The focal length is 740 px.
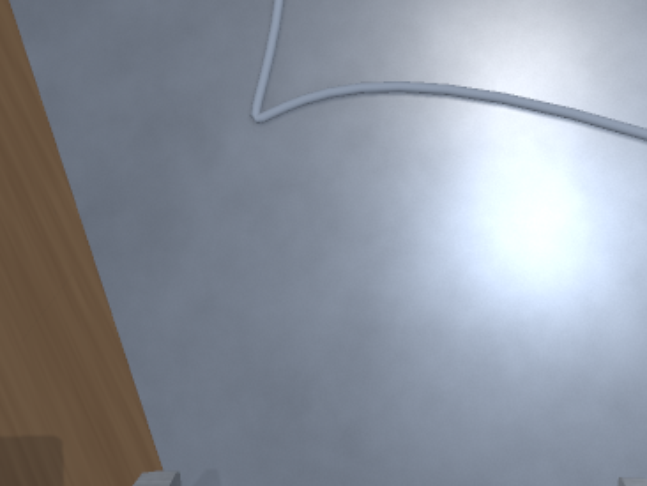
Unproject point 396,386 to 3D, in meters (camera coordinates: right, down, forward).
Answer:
(0.036, 0.068, 0.353)

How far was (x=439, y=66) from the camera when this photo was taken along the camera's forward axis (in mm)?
359

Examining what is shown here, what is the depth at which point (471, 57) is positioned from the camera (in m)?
0.354

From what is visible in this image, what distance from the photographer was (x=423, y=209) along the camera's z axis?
1.168ft

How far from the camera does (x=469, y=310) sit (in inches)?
13.57

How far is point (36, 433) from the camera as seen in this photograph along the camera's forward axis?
419 millimetres

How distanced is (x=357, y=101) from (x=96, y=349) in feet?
0.634

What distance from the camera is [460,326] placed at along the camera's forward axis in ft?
1.134

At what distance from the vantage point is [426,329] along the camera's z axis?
35.1 cm

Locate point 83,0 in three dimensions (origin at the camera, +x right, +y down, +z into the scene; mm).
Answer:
(-136, -139, 432)

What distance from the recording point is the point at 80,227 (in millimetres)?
422

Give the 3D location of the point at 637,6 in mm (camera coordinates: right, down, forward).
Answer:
(147, -111, 330)

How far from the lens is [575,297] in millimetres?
329
